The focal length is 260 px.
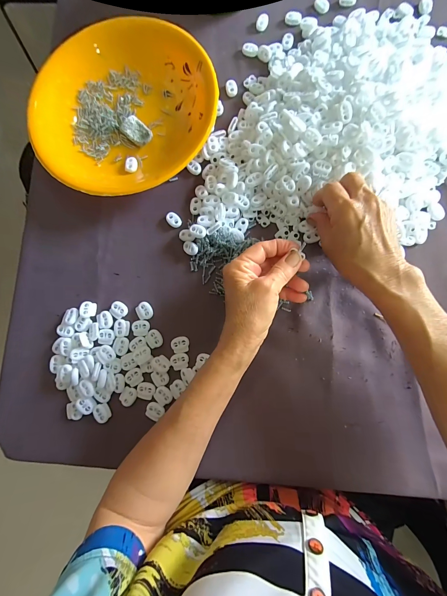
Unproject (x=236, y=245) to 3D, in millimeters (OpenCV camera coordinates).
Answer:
(16, -64, 315)

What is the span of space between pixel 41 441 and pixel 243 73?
1.815 ft

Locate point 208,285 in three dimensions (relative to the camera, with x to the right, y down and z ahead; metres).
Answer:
(-0.020, -0.016, 0.326)

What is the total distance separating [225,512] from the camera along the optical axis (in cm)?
26.5

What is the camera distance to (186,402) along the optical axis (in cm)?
24.7

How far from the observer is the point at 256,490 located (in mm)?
298

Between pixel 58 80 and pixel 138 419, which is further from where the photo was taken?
pixel 58 80

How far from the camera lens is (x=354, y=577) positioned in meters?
0.190

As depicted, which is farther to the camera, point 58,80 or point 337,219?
point 58,80

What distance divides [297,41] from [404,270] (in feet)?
1.198

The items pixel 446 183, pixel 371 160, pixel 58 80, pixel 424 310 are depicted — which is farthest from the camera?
pixel 58 80

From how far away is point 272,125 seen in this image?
316mm

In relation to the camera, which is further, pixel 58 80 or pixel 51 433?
pixel 58 80

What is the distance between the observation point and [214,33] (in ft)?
1.240

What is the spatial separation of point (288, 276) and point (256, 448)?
0.197m

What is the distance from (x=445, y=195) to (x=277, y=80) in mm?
257

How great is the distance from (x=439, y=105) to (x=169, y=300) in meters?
0.391

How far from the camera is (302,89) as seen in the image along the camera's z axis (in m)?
0.324

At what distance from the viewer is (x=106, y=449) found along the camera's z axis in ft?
1.020

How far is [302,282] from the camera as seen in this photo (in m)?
0.271

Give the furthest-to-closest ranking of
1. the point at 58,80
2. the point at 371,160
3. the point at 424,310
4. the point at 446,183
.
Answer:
the point at 58,80, the point at 446,183, the point at 371,160, the point at 424,310

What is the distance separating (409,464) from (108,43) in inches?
25.49

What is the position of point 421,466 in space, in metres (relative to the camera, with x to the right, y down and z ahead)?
(0.217, 0.185, 0.284)
